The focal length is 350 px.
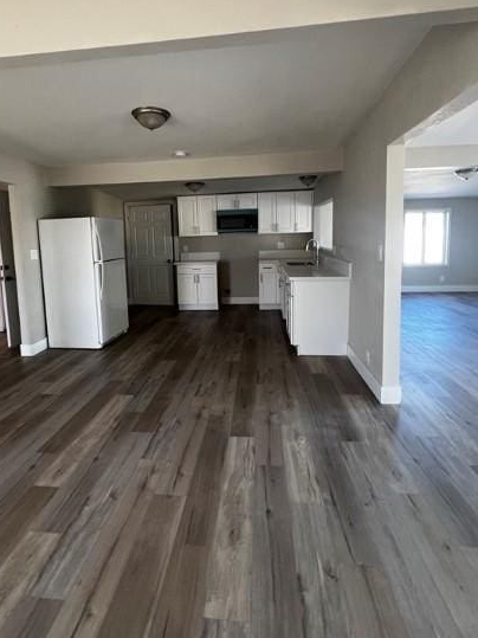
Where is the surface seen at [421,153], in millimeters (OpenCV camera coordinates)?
(2211, -2051, 4188)

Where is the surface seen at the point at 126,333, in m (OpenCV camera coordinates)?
(-1.76, 0.18, 5.30)

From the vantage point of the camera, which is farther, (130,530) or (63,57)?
(130,530)

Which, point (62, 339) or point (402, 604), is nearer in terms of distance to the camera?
point (402, 604)

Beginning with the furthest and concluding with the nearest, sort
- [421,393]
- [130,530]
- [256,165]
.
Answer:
[256,165]
[421,393]
[130,530]

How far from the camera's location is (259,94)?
7.90 feet

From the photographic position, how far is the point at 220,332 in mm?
5291

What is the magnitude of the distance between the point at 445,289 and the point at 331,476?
26.0ft

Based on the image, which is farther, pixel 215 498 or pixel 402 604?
pixel 215 498

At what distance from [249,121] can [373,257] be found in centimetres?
165

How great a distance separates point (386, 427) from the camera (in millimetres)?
2701

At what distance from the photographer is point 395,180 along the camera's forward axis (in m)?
2.62

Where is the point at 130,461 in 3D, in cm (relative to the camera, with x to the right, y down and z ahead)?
(-70, 88, 228)

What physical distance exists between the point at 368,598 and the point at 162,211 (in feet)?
22.0

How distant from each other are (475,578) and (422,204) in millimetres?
8294

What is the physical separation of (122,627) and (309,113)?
3407 mm

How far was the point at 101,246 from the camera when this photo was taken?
170 inches

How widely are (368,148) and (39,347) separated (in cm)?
449

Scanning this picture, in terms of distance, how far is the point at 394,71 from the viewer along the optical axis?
85.4 inches

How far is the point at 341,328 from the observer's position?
4.14m

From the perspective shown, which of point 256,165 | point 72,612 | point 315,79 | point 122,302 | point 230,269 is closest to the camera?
point 72,612

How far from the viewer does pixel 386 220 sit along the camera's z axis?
8.87 feet

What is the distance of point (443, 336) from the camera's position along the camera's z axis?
5067mm
